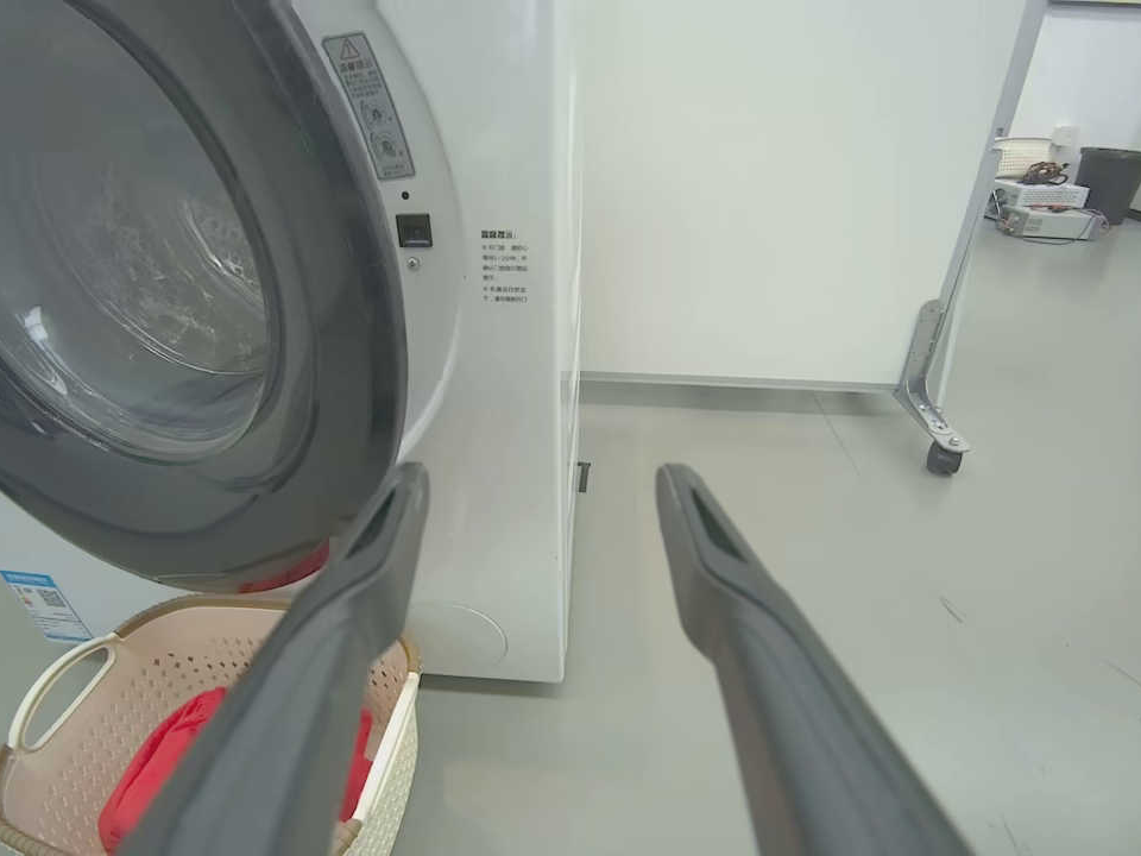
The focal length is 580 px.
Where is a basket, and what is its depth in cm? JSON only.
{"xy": [183, 646], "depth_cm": 56.0}
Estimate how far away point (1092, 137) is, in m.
2.595
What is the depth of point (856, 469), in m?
0.956
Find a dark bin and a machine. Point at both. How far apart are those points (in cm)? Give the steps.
Dark bin: pixel (1114, 168), depth ≈ 236.9 cm
Machine: pixel (268, 235), depth ≈ 30.5 cm
Difference in the image plane ≈ 297.4 cm
Depth difference = 236.9 - 30.5 = 206.4 cm
Total distance = sqrt(difference in the image plane^2 + depth difference^2) = sqrt(297.4^2 + 206.4^2) = 362.0 cm
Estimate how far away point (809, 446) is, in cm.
102.7
